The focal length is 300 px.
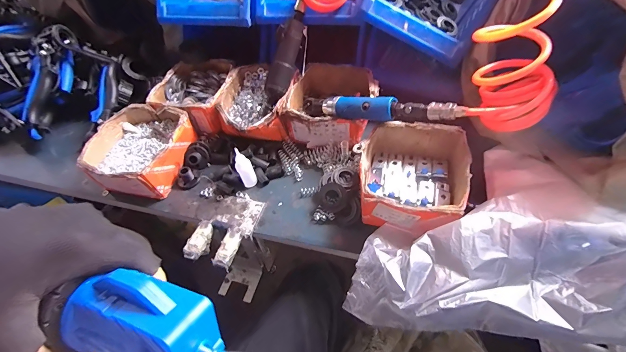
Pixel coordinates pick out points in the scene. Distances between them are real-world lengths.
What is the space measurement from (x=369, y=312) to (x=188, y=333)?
0.24 metres

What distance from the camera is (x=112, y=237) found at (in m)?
0.22

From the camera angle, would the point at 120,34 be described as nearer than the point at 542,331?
No

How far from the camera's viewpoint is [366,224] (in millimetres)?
458

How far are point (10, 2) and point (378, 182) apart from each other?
101.3cm

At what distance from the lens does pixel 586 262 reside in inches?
13.76

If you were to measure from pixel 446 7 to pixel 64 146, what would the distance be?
87.7 cm

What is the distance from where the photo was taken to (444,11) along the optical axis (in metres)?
0.62

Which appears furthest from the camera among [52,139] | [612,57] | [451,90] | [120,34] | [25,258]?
[120,34]

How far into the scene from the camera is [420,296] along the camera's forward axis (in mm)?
347

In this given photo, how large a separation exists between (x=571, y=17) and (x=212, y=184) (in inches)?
25.45

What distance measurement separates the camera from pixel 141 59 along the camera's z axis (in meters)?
0.71

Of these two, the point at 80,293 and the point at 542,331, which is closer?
the point at 80,293

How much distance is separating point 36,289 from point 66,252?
26mm

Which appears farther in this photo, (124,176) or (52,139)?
(52,139)

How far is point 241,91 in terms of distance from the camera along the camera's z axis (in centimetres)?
63.4

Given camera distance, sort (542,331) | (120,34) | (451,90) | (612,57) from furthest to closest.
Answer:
1. (120,34)
2. (451,90)
3. (612,57)
4. (542,331)

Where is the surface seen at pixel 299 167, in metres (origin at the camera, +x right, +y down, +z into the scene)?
(-0.024, -0.014, 0.535)

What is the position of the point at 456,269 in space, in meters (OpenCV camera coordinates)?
(0.167, 0.110, 0.351)

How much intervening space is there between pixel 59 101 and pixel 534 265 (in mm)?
905

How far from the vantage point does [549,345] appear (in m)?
0.41

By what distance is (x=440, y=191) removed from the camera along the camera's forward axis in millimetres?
449

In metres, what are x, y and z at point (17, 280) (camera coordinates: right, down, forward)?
(-0.183, 0.065, 0.187)
